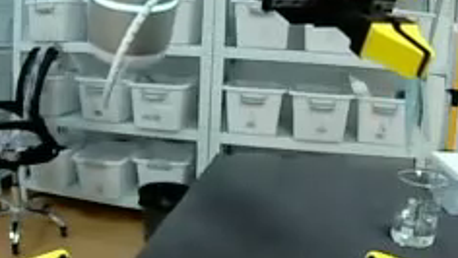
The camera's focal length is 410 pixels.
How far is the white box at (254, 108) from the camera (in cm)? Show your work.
True size ≈ 26.0 cm
Edges: (226, 106), (280, 111)
Size in the image = √((280 − 226)² + (111 − 106)²) = 54 px
Depth = focal length × true size / size in the image = 410 × 26.0 / 54 = 197.4 cm
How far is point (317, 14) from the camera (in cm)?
29.9
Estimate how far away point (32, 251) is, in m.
1.72
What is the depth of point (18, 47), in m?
2.17
